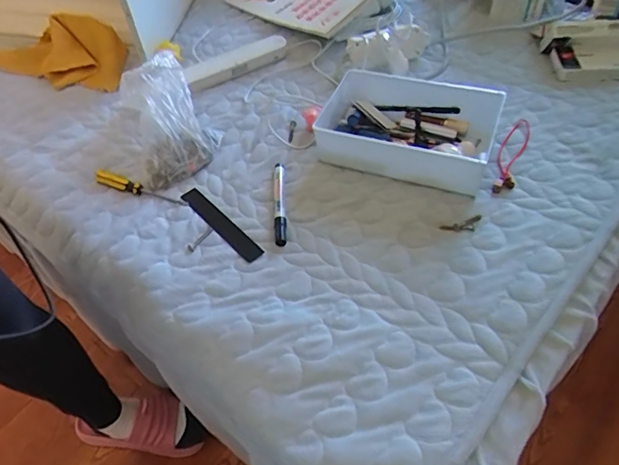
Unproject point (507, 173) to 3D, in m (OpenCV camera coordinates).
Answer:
(0.253, -0.075, 0.603)

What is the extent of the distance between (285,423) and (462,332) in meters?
0.195

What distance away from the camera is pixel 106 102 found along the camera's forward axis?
29.84 inches

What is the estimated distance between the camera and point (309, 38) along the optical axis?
810 millimetres

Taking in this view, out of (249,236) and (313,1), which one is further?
(313,1)

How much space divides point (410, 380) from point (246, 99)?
0.502 m

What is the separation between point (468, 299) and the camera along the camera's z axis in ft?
1.632

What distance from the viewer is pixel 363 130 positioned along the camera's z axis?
0.647m

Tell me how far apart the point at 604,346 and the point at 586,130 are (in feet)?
1.541

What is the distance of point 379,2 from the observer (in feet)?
2.669

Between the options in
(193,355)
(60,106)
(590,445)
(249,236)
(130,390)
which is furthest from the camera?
(130,390)

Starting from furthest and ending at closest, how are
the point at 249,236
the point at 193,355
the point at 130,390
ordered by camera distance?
1. the point at 130,390
2. the point at 249,236
3. the point at 193,355

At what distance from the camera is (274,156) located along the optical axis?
26.04 inches

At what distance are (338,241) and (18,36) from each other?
79.2cm

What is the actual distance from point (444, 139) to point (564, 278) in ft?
0.786

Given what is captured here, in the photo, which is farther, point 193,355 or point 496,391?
point 193,355

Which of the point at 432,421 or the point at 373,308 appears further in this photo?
the point at 373,308

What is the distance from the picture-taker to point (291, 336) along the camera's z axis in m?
0.478

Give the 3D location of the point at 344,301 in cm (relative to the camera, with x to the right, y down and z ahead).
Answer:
(3.8, 7.4, 50.7)

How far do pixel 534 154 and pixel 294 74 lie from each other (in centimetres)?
39.3

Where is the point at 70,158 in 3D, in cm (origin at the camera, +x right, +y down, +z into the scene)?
(-34.0, -10.6, 67.0)

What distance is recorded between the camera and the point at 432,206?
58.7 cm

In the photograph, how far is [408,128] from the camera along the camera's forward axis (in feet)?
2.146
